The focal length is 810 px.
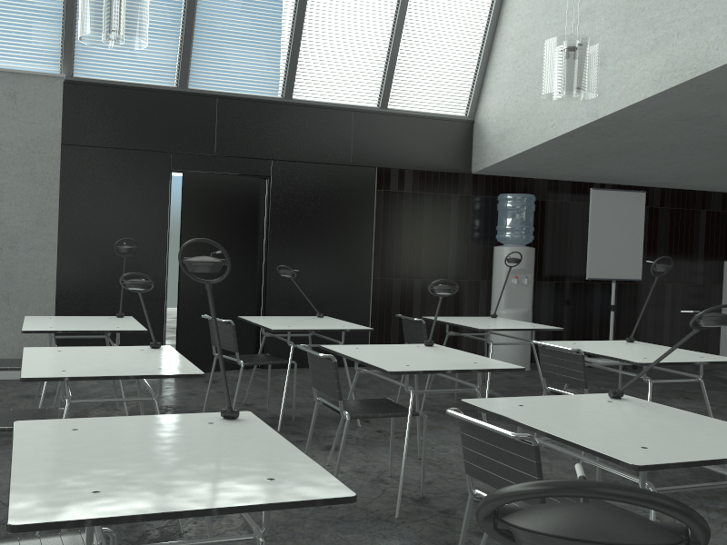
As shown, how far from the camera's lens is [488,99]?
8.12 metres

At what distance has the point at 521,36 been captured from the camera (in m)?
7.64

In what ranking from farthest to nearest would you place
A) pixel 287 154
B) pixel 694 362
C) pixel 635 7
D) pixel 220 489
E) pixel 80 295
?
pixel 287 154 > pixel 80 295 > pixel 635 7 > pixel 694 362 > pixel 220 489

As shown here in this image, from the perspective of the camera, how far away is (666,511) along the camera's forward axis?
509 millimetres

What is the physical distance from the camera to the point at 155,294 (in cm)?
716

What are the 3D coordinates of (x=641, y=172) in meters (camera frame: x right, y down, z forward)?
(2.89, -1.05, 8.52)

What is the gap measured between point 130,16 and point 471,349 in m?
5.33

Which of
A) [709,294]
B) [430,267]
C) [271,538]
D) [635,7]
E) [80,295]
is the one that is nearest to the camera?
[271,538]

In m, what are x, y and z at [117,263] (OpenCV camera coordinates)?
(-2.16, -0.08, 7.02)

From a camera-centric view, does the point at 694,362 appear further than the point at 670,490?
Yes

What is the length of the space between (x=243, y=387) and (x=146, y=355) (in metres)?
2.98

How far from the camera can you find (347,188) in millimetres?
7839

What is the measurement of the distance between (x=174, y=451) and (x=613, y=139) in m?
6.05

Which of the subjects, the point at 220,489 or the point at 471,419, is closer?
the point at 220,489

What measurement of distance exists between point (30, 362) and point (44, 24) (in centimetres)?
429

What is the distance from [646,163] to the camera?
8.12 metres

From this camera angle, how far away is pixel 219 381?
6.86 m

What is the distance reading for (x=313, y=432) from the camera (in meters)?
5.12

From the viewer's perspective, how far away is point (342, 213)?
308 inches

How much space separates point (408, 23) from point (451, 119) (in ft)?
3.56

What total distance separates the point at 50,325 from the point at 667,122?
16.5ft

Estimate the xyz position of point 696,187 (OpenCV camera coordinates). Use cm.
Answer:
(382, -98, 939)
